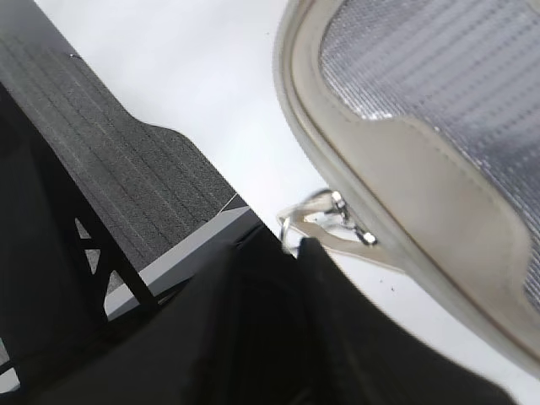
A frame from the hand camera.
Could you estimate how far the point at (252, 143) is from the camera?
Roughly 12in.
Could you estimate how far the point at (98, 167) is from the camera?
Roughly 46in.
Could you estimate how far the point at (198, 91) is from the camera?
Roughly 12in.
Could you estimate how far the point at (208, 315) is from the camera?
Roughly 3in.
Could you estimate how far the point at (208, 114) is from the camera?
Roughly 12in.
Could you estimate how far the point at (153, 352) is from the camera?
Roughly 3in.
